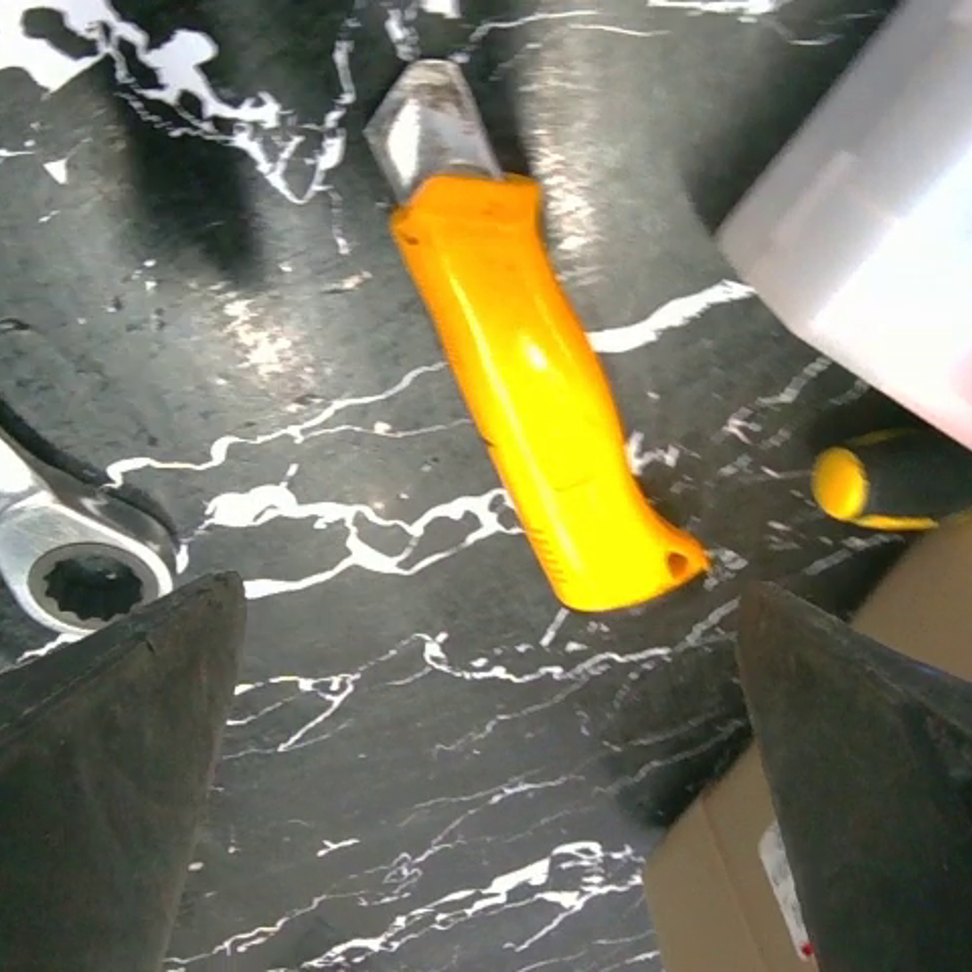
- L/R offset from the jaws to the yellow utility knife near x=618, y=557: right 0.031 metres
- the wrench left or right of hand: left
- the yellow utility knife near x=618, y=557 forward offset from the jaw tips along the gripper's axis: 0.042 metres
